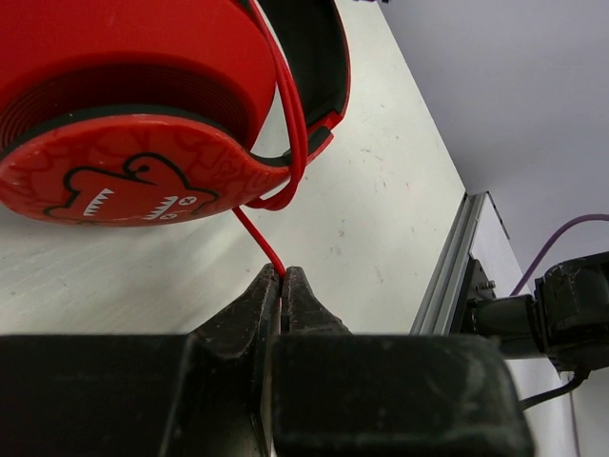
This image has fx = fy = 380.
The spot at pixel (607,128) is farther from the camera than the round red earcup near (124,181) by 40.4 cm.
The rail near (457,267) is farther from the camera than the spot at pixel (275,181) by 30.3 cm.
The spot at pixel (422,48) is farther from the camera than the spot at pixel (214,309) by 36.8 cm.
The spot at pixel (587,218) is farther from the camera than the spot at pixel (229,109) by 45.7 cm.
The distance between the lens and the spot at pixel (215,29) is 8.5 cm.
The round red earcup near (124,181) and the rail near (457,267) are 41.0 cm apart.
